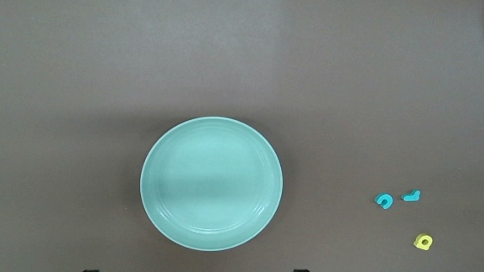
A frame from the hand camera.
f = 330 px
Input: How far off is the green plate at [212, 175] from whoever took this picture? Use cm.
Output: About 47.3 cm
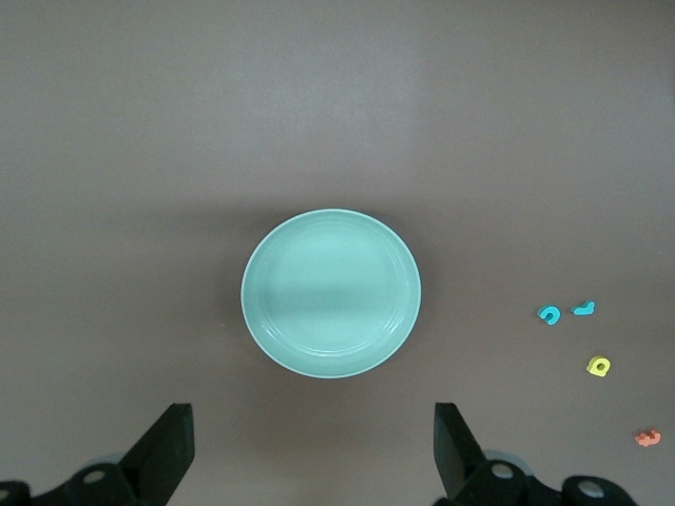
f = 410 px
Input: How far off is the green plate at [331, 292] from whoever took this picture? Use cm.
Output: About 47.3 cm
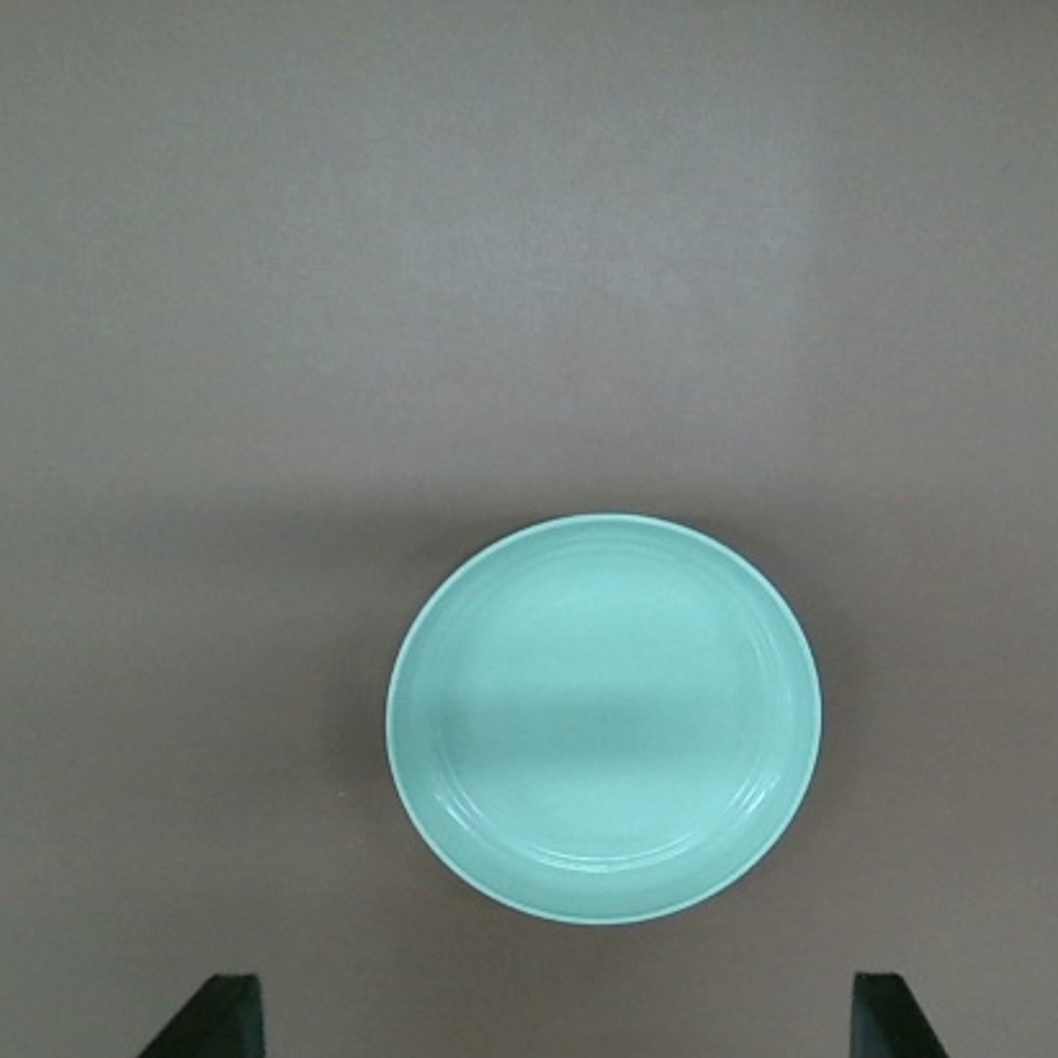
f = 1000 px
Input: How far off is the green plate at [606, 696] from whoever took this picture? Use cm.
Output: About 47.5 cm
